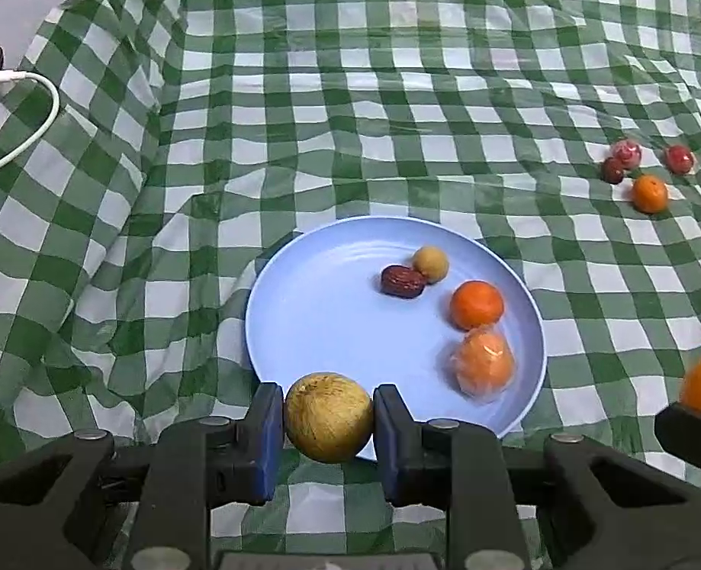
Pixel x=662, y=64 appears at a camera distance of 64.5 centimeters.
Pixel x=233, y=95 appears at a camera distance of 55.9 centimeters.
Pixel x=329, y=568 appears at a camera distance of 6.1 centimeters.
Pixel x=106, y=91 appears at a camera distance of 43.1 centimeters.
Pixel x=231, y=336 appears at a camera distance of 35.1 centimeters.
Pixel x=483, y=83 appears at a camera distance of 60.7 centimeters.
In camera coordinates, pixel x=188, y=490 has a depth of 7.7 centimeters.
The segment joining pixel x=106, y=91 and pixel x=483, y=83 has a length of 40.6 centimeters.
